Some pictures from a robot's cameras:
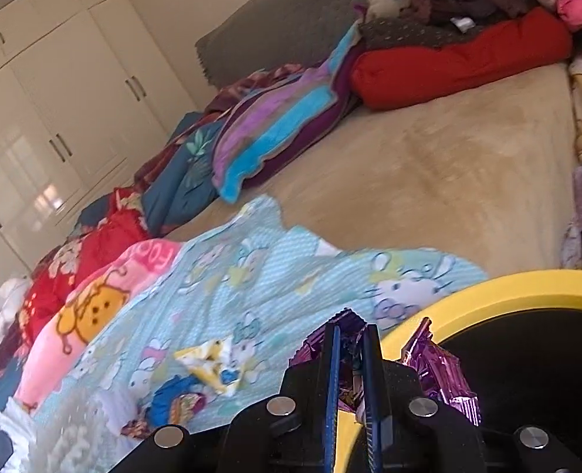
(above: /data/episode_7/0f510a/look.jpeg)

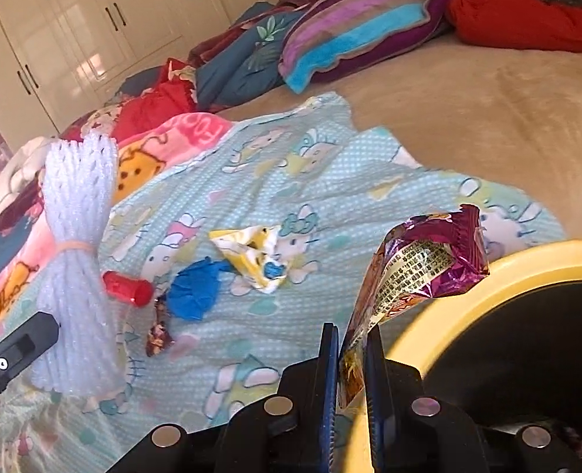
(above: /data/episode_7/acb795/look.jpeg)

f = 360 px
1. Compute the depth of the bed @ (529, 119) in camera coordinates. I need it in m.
Approx. 0.36 meters
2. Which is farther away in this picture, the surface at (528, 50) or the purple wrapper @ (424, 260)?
The surface at (528, 50)
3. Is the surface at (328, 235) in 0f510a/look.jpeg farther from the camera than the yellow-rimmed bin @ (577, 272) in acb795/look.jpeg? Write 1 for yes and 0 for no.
1
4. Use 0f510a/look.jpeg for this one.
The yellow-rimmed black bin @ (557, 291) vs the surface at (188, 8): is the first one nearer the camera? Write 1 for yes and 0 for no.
1
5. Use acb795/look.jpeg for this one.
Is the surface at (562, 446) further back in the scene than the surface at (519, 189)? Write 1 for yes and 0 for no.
0
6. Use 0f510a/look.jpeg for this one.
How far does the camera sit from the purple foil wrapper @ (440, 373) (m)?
Approx. 0.11 meters
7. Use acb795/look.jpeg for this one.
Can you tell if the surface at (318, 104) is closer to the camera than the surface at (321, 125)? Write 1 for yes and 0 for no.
0
